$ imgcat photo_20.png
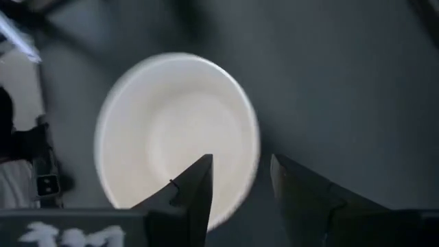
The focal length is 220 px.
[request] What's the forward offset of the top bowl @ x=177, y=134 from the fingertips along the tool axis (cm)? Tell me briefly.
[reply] Roughly 17.6cm ahead of the tips.
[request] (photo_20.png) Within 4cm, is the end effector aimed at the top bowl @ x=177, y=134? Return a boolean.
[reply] false
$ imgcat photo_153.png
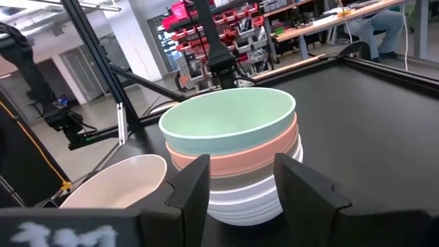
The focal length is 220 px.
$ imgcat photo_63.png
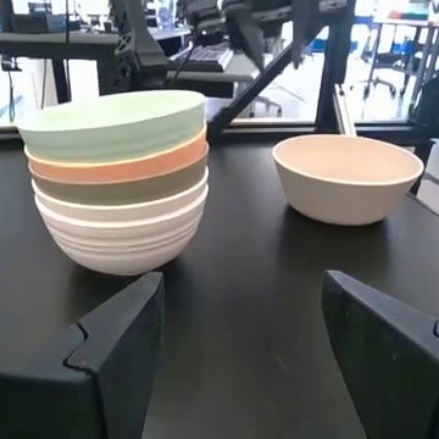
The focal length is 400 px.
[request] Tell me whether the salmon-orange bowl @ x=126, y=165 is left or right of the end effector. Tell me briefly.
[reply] I'd say left.
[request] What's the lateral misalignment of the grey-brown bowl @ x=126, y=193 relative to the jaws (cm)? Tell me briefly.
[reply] Close to 7.3cm to the left.
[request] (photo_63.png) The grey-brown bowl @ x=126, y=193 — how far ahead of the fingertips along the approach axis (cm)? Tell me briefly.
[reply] About 19.0cm.
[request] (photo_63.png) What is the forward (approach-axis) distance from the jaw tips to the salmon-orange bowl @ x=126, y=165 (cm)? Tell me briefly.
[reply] I'd say 18.6cm.
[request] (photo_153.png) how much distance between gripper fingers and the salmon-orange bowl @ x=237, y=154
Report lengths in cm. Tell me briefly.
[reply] About 9.3cm from the salmon-orange bowl @ x=237, y=154.
